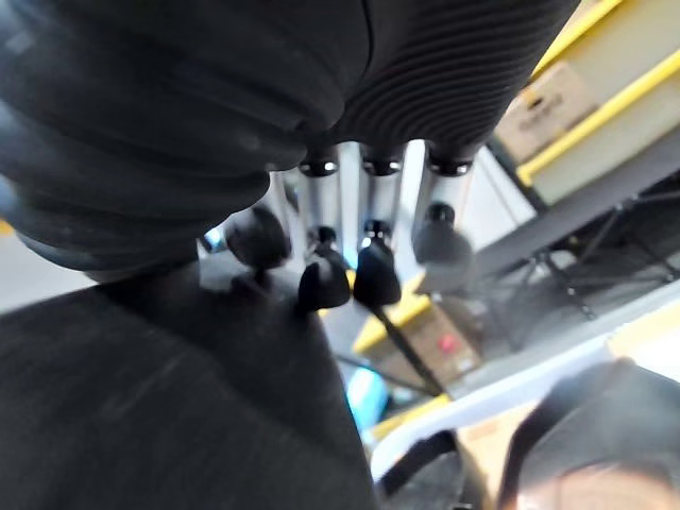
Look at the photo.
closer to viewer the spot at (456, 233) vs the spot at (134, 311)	the spot at (134, 311)
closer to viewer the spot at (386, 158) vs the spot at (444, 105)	the spot at (444, 105)
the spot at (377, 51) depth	2 in
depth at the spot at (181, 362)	3 in
